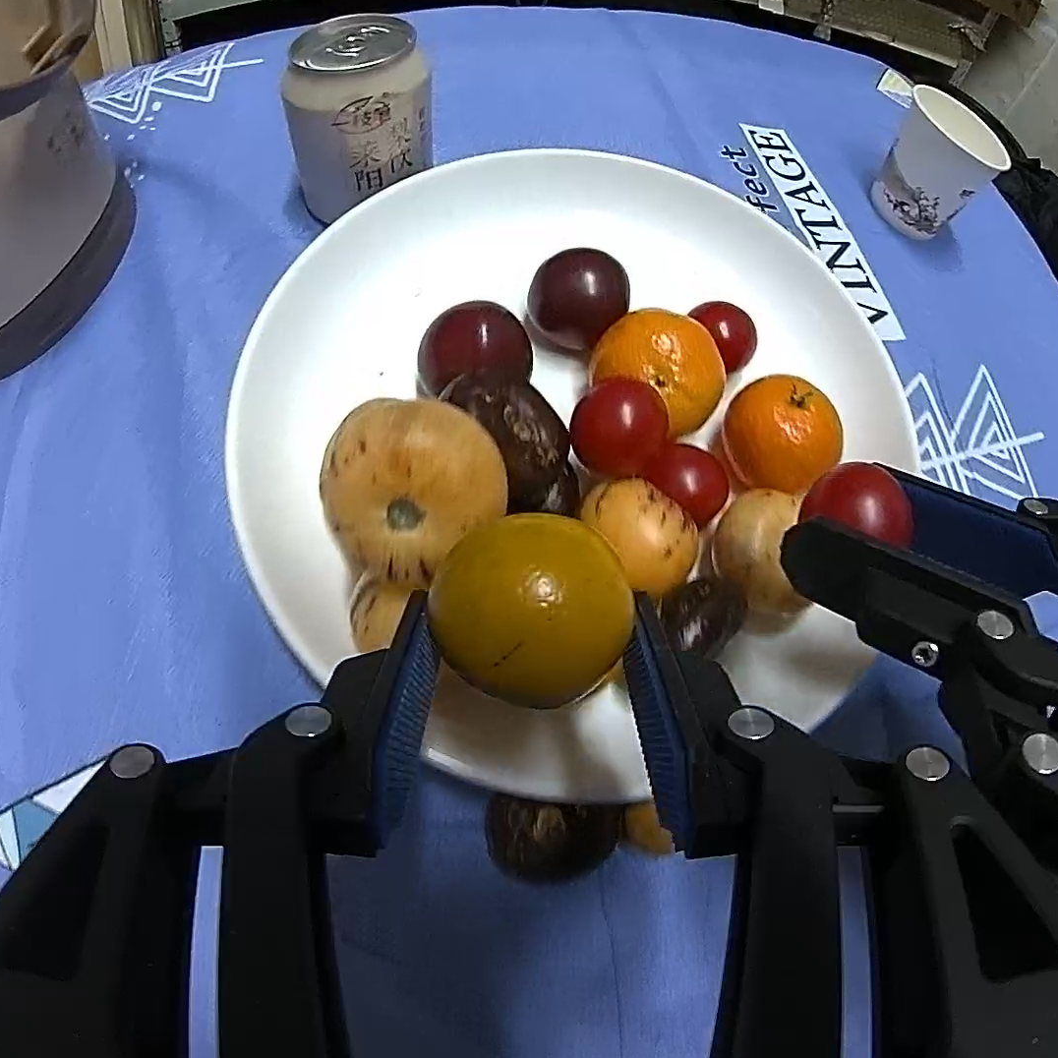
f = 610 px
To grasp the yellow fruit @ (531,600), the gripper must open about 1.4 inches.
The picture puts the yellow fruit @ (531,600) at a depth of 3.8 inches.
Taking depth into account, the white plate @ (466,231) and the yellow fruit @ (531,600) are 7.7 inches apart.
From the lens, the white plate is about 9.8 inches away.
